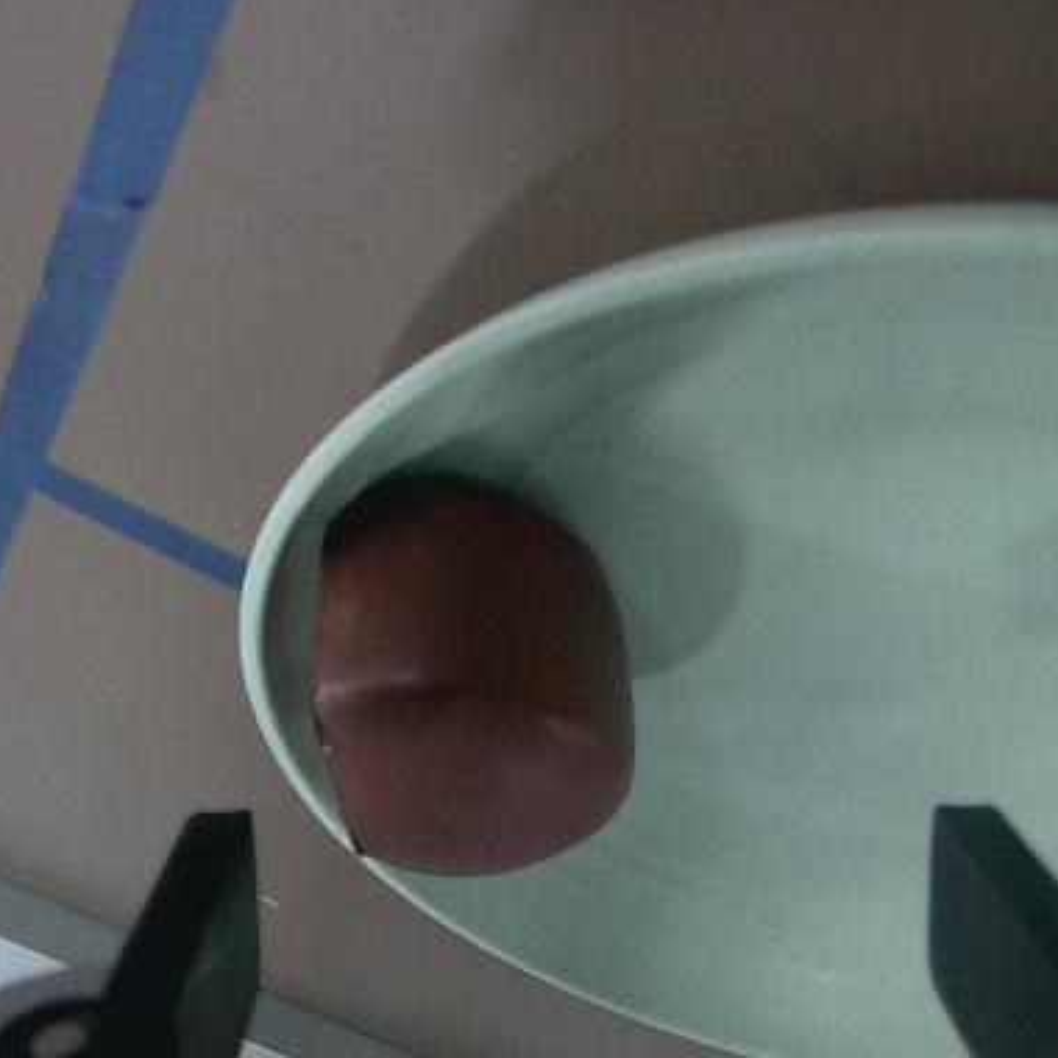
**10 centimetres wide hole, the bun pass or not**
yes

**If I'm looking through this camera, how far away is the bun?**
around 15.4 centimetres

